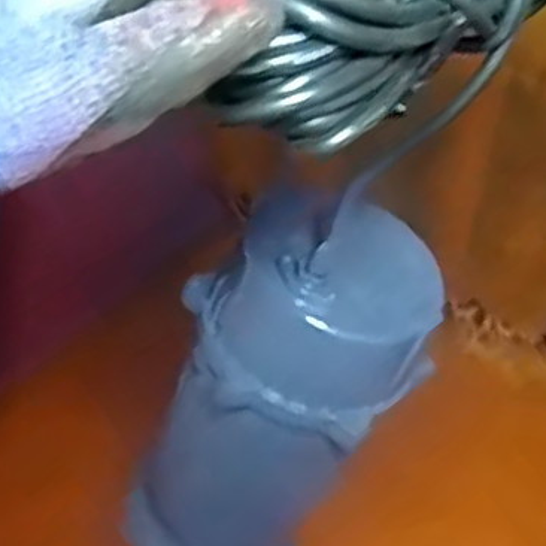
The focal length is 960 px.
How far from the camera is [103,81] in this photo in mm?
279

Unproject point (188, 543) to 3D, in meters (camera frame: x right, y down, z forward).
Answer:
(-0.064, 0.207, 0.747)

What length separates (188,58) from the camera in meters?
0.284

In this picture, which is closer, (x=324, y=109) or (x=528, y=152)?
(x=324, y=109)

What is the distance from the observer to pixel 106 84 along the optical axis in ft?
0.918

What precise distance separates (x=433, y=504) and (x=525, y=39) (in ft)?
3.141

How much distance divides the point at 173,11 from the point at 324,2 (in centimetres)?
6.8

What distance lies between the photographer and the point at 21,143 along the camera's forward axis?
0.282m

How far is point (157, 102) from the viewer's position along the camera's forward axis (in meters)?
0.288

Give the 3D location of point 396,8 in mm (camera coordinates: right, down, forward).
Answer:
(46, -98, 350)

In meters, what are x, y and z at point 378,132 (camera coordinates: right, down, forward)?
(0.156, -0.209, 1.407)

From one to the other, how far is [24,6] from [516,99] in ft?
3.679

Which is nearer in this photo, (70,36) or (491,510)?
(70,36)

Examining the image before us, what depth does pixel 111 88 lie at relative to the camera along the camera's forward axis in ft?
0.921

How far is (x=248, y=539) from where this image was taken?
744mm

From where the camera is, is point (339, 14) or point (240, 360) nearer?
point (339, 14)

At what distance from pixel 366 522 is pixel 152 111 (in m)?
1.695

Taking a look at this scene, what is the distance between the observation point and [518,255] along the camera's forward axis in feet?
4.799

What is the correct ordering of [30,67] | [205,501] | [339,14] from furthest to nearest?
[205,501], [339,14], [30,67]

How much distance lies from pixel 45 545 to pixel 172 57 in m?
1.199

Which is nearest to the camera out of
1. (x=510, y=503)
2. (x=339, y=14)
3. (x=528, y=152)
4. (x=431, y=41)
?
(x=339, y=14)

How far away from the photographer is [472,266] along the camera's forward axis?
1.520 metres

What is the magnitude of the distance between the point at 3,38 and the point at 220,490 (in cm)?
52.0
